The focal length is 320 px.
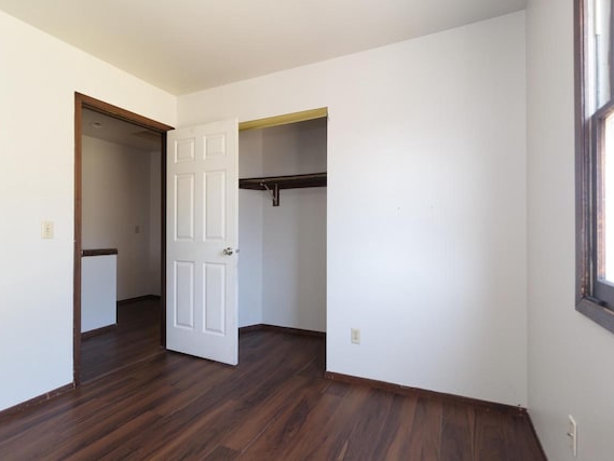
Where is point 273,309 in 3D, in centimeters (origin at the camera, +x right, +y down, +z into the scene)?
(-39, 92, 370)

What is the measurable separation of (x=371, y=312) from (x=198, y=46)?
7.61 feet

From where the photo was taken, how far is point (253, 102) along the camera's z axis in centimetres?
279

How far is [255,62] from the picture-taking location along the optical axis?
8.28 ft

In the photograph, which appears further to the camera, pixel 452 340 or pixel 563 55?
pixel 452 340

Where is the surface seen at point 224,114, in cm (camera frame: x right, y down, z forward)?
(-76, -107, 294)

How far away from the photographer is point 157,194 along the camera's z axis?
5422mm

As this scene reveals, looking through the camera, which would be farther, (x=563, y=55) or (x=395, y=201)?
(x=395, y=201)

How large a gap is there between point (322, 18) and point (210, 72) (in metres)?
1.14

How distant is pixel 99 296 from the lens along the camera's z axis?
3502 millimetres

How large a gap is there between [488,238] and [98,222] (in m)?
4.92

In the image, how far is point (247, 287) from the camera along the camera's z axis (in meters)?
3.64

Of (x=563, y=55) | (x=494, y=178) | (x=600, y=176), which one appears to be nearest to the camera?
(x=600, y=176)

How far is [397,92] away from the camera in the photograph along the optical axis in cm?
229

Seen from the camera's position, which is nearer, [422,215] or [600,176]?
[600,176]

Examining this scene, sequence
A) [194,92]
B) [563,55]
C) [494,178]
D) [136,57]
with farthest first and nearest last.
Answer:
[194,92] > [136,57] > [494,178] > [563,55]

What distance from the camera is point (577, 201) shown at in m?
1.14

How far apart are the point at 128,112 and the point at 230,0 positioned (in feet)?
4.73

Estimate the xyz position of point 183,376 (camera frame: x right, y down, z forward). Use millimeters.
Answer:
(-974, 1150, 2492)

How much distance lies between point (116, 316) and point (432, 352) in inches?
139

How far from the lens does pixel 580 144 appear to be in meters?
1.12

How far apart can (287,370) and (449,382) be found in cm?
121

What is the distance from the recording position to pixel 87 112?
3.45 m
